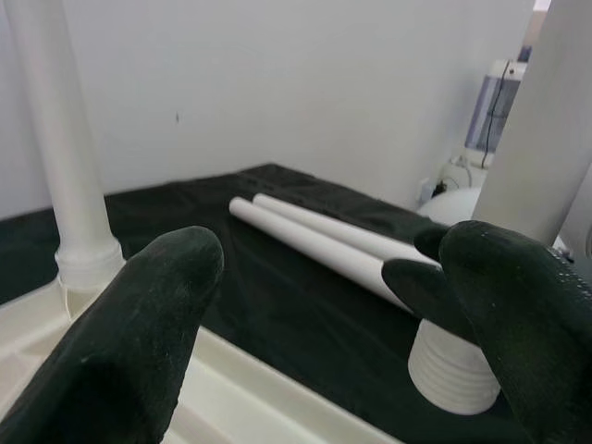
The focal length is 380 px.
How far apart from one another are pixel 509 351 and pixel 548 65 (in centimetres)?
17.6

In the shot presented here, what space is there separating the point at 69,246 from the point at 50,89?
4.71 inches

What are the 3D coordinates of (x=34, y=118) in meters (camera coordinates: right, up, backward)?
(-0.203, 0.084, -0.279)

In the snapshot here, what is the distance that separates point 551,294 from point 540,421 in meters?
0.02

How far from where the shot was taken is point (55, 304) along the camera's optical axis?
0.28m

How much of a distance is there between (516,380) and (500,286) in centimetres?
1.8

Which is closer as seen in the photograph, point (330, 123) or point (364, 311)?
point (364, 311)

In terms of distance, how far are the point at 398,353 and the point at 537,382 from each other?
265 millimetres

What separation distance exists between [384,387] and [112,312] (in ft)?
0.85

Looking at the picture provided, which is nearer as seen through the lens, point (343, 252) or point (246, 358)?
point (246, 358)

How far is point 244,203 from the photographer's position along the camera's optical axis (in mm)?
502

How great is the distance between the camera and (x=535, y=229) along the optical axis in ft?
0.70

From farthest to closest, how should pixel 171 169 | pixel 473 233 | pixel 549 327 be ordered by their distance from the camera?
1. pixel 171 169
2. pixel 473 233
3. pixel 549 327

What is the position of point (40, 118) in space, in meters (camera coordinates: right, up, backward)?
(-0.196, 0.083, -0.275)

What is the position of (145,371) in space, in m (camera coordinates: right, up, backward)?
(-0.026, -0.023, -0.061)

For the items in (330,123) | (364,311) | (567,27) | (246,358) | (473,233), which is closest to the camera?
(473,233)

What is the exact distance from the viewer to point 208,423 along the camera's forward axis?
0.24 metres

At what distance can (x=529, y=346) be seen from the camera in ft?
0.22

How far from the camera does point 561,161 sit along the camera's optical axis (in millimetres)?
194

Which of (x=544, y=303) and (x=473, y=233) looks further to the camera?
(x=473, y=233)

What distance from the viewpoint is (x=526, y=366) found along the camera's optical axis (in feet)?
0.23

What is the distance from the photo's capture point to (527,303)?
6.9 centimetres

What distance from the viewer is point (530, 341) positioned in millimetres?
67
